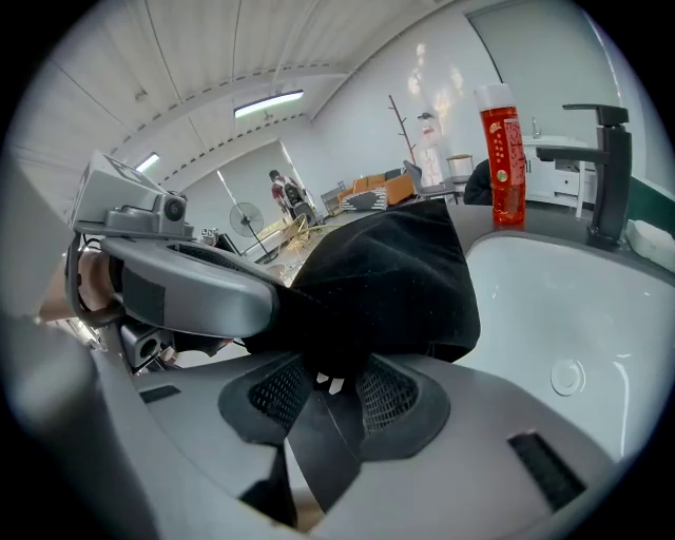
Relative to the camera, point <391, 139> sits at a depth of 2.37 m.
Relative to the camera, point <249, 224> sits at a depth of 3.18 m.
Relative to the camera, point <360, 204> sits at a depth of 3.26 m.
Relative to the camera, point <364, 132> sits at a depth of 2.65 m.
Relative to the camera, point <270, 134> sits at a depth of 3.17 m.
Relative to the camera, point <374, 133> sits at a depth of 2.51 m.
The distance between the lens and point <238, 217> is 3.05 m.
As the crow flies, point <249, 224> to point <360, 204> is 2.45 m.
